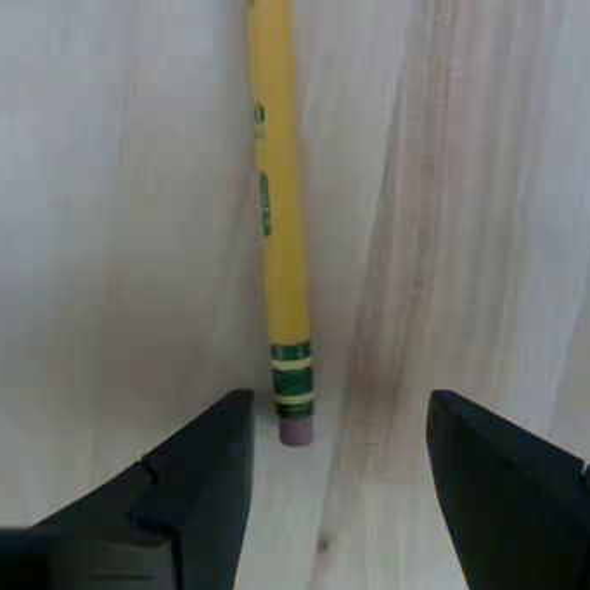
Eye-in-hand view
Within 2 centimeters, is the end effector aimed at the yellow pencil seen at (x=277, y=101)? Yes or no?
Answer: no
